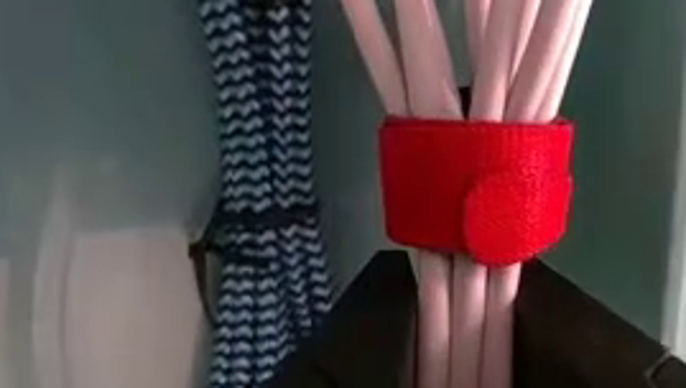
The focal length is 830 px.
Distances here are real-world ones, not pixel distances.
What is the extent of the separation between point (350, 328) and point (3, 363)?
80mm

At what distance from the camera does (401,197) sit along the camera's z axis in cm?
8.6

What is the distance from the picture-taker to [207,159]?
0.453 feet

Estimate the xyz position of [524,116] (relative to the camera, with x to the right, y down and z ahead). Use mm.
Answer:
(19, -8, 85)

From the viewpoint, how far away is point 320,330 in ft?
0.270

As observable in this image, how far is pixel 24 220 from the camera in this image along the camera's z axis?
134 mm

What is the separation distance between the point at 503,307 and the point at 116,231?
2.87 inches

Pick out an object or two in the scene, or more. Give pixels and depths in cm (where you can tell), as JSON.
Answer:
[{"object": "teal-blue braided cable", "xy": [248, 85]}, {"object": "red strap", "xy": [473, 182], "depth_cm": 8.3}]

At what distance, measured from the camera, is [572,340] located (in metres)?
0.078

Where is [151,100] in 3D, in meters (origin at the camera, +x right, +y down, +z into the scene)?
(-0.030, -0.015, 0.133)

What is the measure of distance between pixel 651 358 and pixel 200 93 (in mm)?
85

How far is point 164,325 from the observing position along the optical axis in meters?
0.144

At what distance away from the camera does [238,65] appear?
125 millimetres

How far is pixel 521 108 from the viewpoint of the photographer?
0.278 ft
